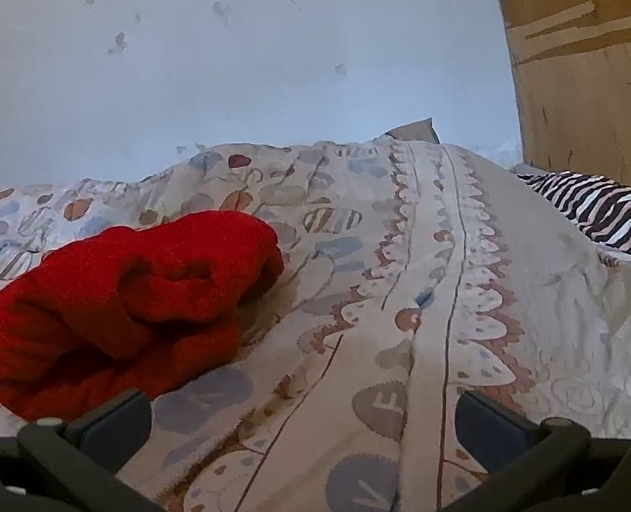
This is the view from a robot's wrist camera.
What depth would a depth sensor at the camera report for the spot at pixel <45, 241>? [cm]

Roughly 74.0 cm

I want to know how far the spot at pixel <537, 93> is from the camera. [cm]

Roughly 134.5 cm

Does the spot at pixel <382, 405> appear deeper in the image than the spot at pixel <257, 489>?

Yes

Tell me the distance between the camera and the spot at pixel <138, 377>. [cm]

Roughly 30.3 cm

I'm trying to tell which is farther from the camera, the spot at pixel <451, 368> or the spot at pixel <496, 82>.

The spot at pixel <496, 82>

Could you work out the distance between the spot at pixel <138, 377> and the spot at pixel <537, 93>? [cm]

Roughly 146.4 cm

